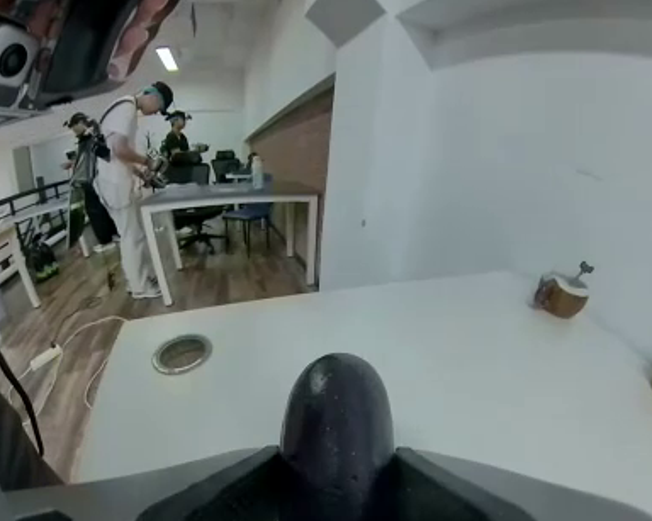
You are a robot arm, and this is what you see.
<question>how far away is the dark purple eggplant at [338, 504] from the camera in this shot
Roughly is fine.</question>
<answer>3 inches.</answer>
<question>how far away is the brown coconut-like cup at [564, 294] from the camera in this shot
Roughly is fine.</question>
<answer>15 inches.</answer>
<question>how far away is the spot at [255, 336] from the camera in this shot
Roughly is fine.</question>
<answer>12 inches.</answer>
